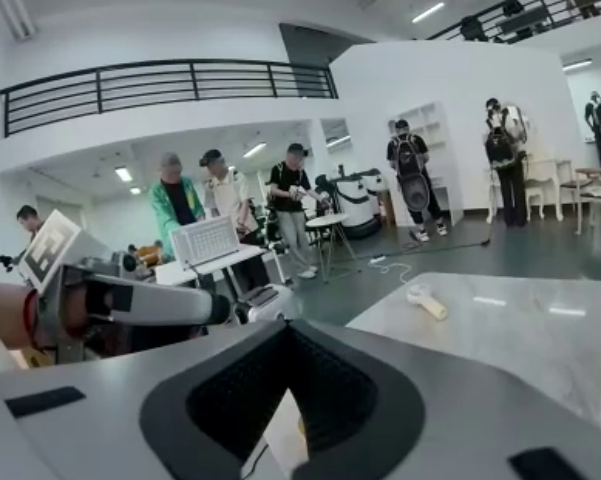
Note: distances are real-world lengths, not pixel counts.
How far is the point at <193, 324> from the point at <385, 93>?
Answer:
I get 460 centimetres.
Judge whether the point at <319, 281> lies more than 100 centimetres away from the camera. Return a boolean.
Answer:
true
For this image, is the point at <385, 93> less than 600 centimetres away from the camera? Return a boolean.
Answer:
true
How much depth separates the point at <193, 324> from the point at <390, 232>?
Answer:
Roughly 353 centimetres.
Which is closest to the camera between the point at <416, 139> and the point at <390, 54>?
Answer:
Pretty sure it's the point at <416, 139>.
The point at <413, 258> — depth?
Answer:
255 centimetres from the camera.
